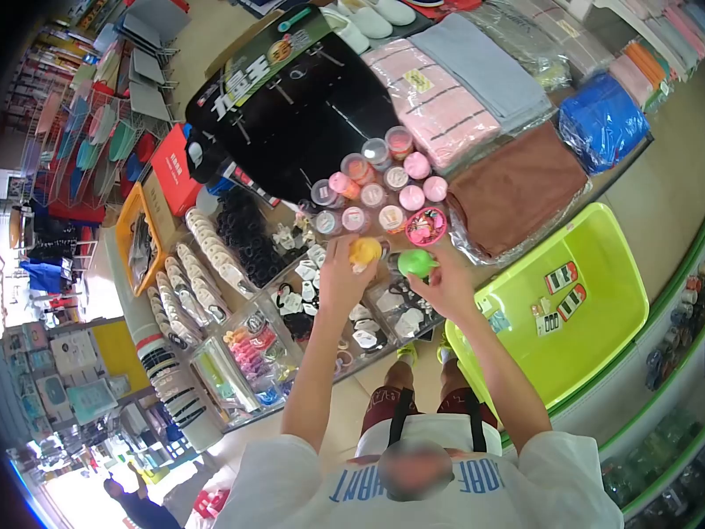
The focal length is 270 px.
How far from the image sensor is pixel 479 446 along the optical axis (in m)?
0.44

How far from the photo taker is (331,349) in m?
0.41

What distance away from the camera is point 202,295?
762 mm

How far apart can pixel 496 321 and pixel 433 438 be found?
0.48m

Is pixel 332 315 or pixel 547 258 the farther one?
pixel 547 258

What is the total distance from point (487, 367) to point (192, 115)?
84.8 cm

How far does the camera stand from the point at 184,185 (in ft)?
2.38

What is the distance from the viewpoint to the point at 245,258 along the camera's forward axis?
68.8cm

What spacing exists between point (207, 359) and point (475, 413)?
859 mm

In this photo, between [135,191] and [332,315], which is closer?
[332,315]

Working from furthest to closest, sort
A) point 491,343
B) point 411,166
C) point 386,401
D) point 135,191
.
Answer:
point 135,191 > point 386,401 > point 411,166 > point 491,343

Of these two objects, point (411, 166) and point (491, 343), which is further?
point (411, 166)

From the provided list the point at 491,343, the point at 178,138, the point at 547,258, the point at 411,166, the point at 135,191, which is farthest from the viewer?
the point at 547,258

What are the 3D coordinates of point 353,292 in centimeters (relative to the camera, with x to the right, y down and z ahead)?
(0.2, 4.6, 43.9)

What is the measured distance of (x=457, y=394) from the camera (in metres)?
0.70

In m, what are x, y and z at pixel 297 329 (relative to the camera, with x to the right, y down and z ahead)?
(-0.144, 0.170, 0.684)

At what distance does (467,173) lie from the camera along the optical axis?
1.771 feet

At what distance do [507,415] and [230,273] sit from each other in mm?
732

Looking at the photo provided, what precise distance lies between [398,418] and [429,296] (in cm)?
32.5

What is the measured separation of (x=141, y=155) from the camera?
184.9cm

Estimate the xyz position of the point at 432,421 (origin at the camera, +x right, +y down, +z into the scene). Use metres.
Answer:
(0.175, 0.361, 0.527)

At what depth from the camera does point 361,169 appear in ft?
1.87

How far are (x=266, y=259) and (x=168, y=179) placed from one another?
0.51 m
